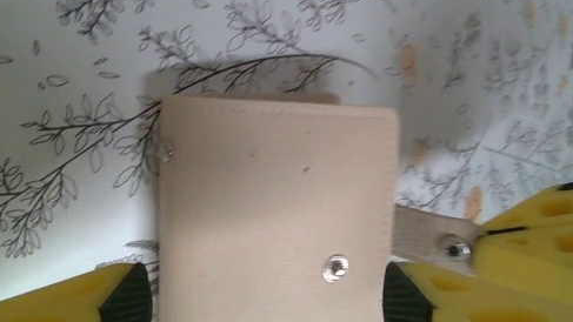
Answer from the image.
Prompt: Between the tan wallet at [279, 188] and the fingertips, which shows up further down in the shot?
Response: the fingertips

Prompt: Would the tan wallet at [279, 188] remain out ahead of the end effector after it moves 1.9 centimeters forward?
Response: yes

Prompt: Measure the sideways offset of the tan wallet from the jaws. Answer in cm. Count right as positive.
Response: +0.4

